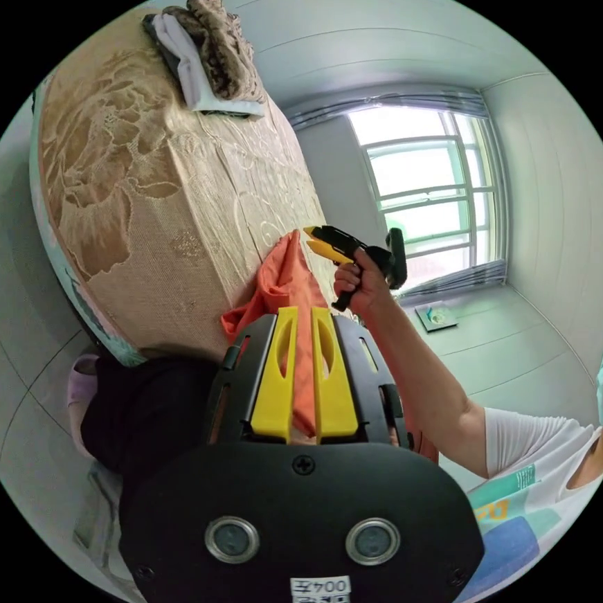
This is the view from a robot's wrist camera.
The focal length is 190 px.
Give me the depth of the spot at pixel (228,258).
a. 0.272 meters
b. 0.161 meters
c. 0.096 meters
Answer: a
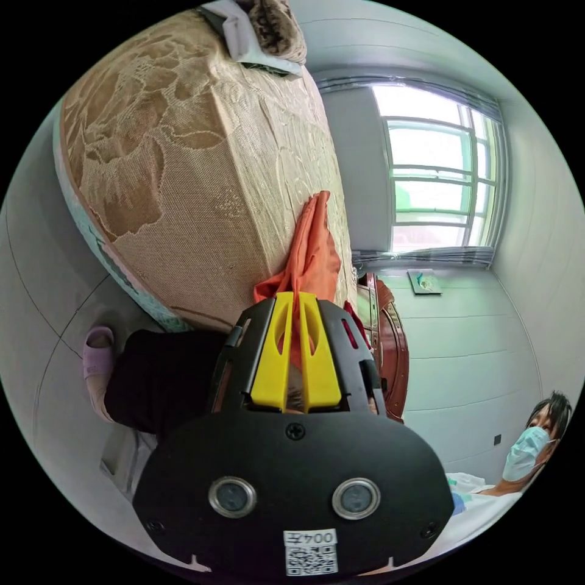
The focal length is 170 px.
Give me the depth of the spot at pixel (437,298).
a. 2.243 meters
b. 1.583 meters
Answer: a
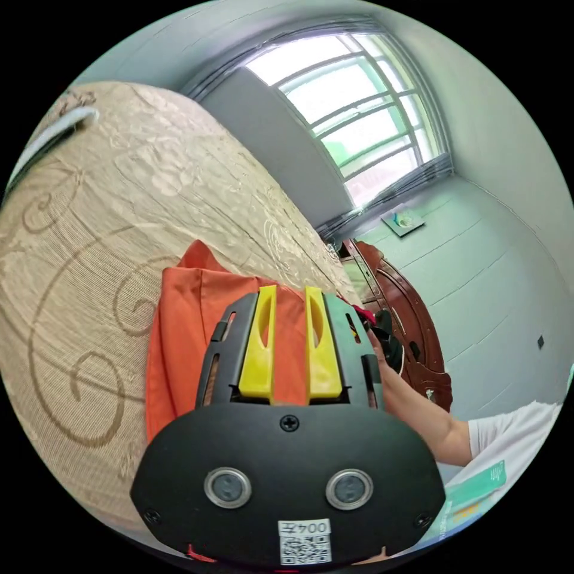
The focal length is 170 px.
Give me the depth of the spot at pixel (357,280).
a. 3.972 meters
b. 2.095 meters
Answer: b
